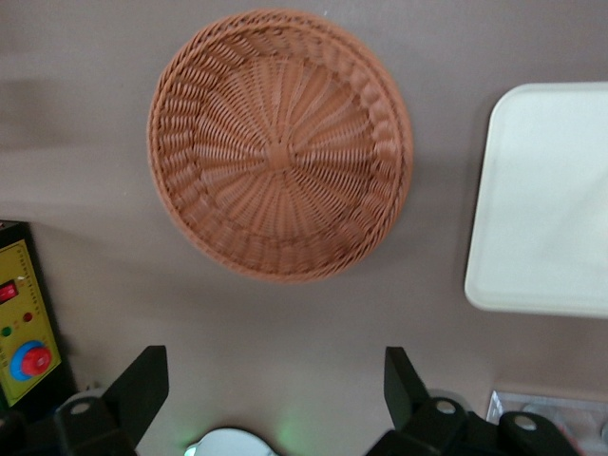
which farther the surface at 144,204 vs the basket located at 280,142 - The surface at 144,204.
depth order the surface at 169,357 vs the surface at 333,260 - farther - The surface at 169,357.
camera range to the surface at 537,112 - 15.2 inches.
